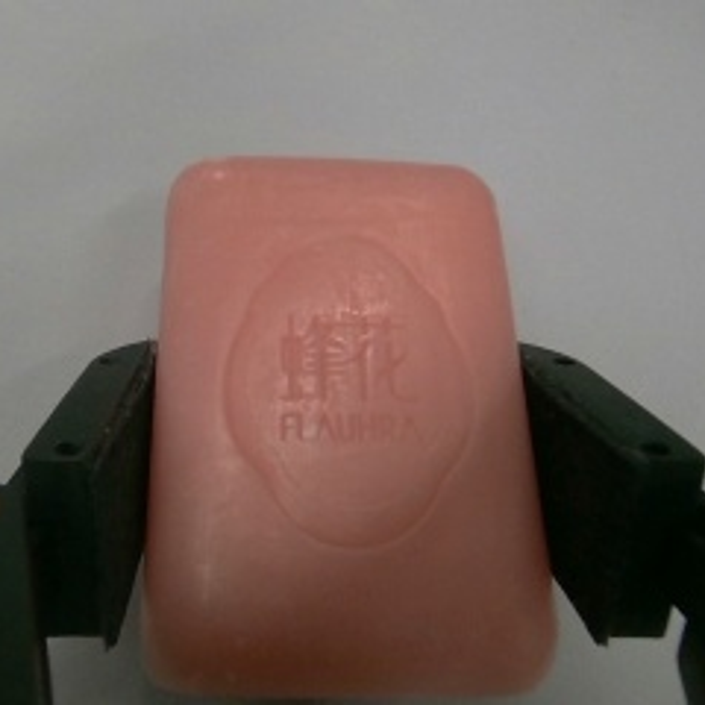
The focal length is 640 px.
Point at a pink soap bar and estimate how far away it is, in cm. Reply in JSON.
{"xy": [351, 577], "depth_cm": 7.3}
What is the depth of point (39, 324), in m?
0.118
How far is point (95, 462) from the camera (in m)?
0.068
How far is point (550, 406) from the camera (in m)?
0.081
